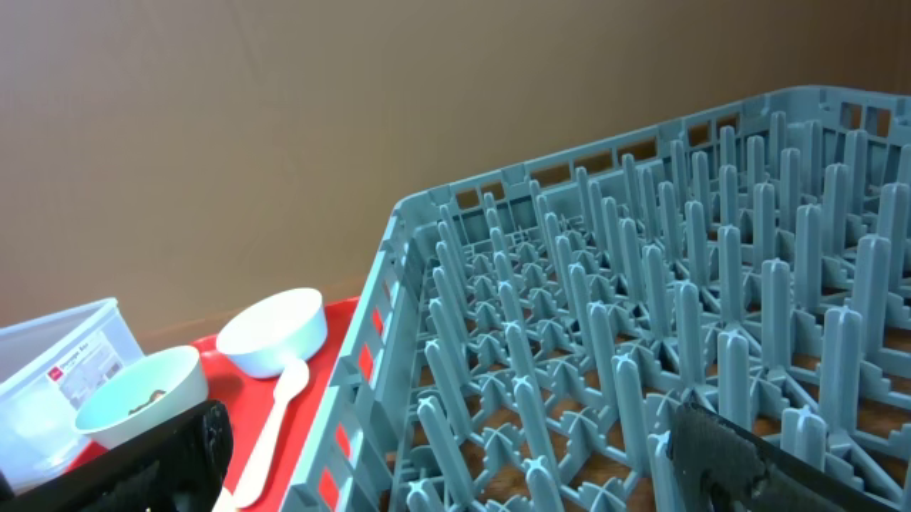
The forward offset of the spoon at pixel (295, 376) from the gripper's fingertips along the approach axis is 0.293 m.
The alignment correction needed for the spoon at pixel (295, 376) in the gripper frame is 0.156 m left and 0.228 m down.
